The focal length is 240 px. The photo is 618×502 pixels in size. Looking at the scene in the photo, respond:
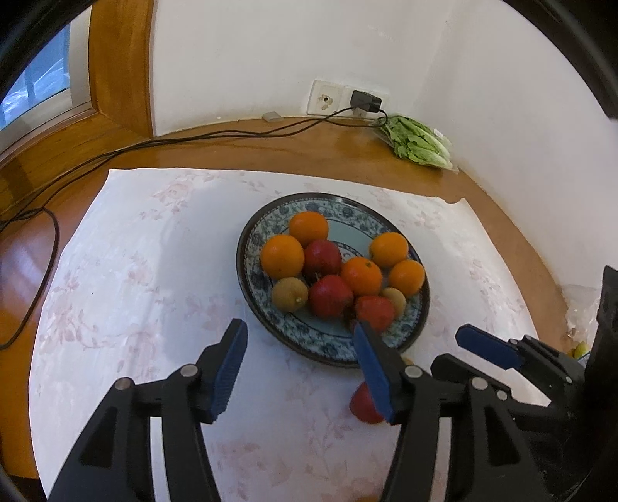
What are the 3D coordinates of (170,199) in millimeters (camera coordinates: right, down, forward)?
(-141, -71, 225)

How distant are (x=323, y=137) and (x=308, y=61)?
0.182 metres

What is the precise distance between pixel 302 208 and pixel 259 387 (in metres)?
0.170

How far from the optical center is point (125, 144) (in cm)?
27.8

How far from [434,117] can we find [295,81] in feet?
1.595

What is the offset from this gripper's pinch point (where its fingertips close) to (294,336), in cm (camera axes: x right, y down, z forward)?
(-0.3, 1.5, 2.6)

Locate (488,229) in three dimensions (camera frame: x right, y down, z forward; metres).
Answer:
(0.396, -0.072, 0.377)

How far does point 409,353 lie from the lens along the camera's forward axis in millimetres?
179

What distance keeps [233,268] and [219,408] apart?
0.133 metres

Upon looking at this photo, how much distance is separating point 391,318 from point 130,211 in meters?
0.269

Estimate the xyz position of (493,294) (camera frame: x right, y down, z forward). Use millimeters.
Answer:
(268, 43, 245)

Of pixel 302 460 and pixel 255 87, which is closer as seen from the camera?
pixel 302 460

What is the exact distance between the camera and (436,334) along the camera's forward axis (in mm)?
196

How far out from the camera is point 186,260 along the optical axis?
18.4 centimetres

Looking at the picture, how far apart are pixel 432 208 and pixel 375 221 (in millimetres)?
160

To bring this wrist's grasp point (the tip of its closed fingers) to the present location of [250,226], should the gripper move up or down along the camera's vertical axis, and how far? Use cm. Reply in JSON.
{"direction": "up", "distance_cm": 6.6}

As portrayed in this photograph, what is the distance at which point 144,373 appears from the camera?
0.408 feet

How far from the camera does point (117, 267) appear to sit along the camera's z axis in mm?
163

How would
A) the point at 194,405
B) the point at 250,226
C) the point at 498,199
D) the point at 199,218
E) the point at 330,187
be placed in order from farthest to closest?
the point at 498,199, the point at 330,187, the point at 199,218, the point at 250,226, the point at 194,405

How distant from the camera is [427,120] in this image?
1.932 ft

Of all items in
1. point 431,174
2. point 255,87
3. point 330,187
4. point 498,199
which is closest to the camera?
point 330,187

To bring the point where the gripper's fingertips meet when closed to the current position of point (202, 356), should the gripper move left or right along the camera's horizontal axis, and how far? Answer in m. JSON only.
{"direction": "left", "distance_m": 0.038}

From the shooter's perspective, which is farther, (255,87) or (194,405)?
(255,87)

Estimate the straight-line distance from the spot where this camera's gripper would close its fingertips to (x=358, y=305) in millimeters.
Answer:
52

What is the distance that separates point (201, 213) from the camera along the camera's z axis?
0.724 ft

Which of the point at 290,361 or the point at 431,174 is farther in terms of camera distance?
the point at 431,174

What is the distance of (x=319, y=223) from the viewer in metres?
0.198
